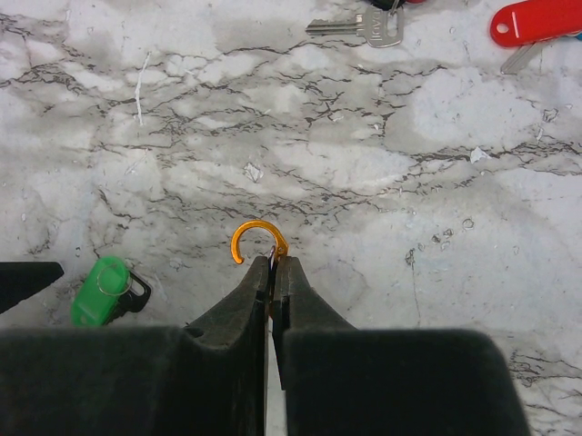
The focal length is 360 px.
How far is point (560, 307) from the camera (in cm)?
18.8
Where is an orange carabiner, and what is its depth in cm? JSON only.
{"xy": [282, 247], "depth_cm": 14.8}
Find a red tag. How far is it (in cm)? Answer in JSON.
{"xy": [528, 22], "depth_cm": 18.4}
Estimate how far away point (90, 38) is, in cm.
21.0
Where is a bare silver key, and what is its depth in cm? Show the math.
Position in the image: (368, 24)
Edges: (306, 27), (403, 27)
Size in pixels = 403 − 306 = 97 px
Physical size ≈ 5.3 cm
Distance from the camera = focal length × physical size ÷ size in pixels = 360 × 5.3 ÷ 97 = 19.7 cm
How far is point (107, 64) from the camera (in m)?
0.209
